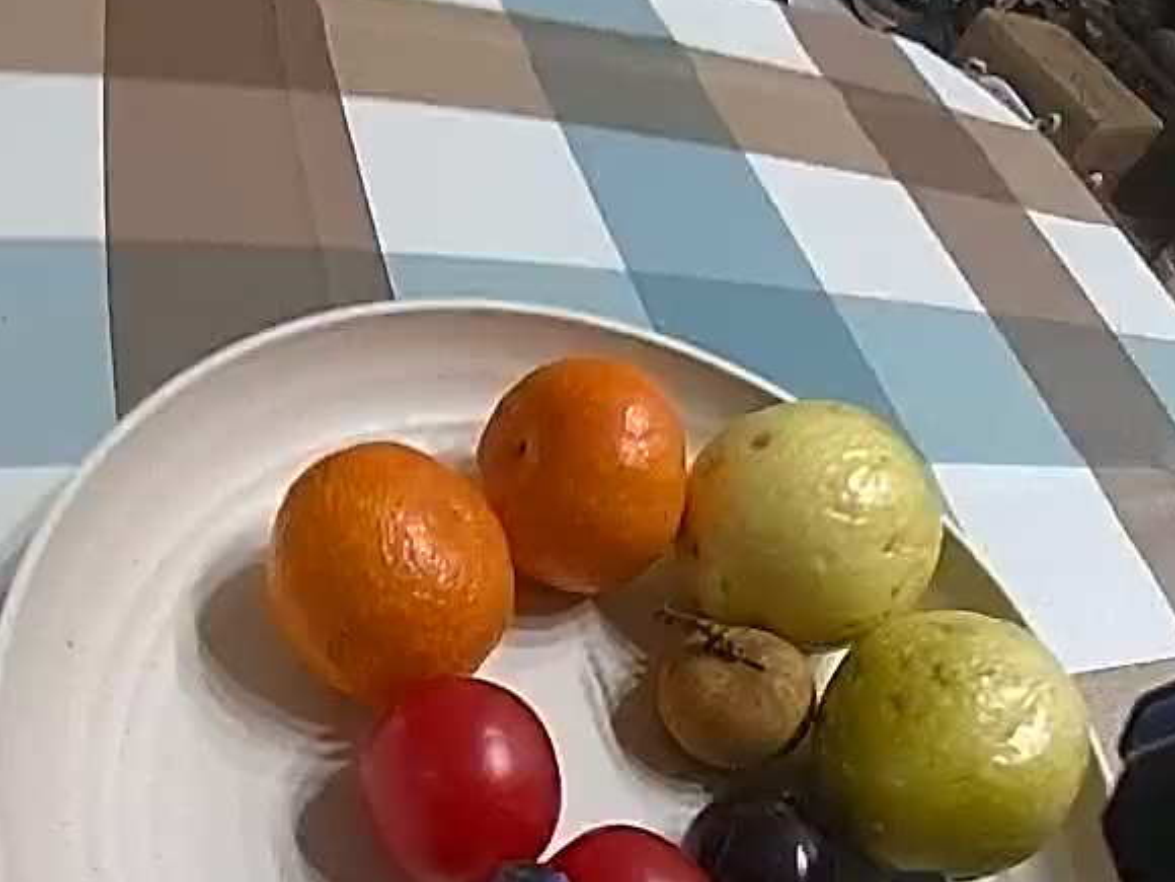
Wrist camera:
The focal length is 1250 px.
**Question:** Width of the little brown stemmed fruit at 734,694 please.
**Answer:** Somewhere near 3.7cm.

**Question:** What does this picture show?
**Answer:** A pale plate of round fruits, in orange, green, red, brown and dark colours, sits on a checked cloth in bright light.

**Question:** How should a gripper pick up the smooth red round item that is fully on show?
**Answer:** Close slowly around its sides with light pressure so it isn't squashed or sent rolling.

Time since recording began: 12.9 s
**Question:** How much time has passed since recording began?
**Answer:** 12.9 seconds have passed.

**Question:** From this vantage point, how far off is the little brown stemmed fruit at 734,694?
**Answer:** I'd estimate 26.5cm.

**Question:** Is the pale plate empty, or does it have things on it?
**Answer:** It has several things on it.

